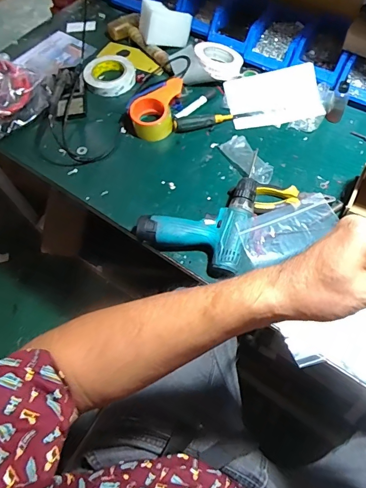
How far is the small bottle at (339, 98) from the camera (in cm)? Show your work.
Opposite edges: (347, 78), (331, 123)
Real size ≈ 10.1 cm
Size in pixels = √((347 - 331)² + (123 - 78)²) = 48 px
Focal length ≈ 360 px
Depth = focal length · real size / size in pixels = 360 · 10.1 / 48 = 75.8 cm
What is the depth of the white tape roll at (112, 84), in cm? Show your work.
Opposite edges: (82, 76), (135, 76)
Real size ≈ 13.0 cm
Size in pixels = 135 - 82 = 53 px
Depth = focal length · real size / size in pixels = 360 · 13.0 / 53 = 88.3 cm
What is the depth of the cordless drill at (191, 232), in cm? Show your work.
Opposite edges: (138, 219), (252, 218)
Real size ≈ 21.3 cm
Size in pixels = √((252 - 138)² + (219 - 218)²) = 114 px
Depth = focal length · real size / size in pixels = 360 · 21.3 / 114 = 67.3 cm
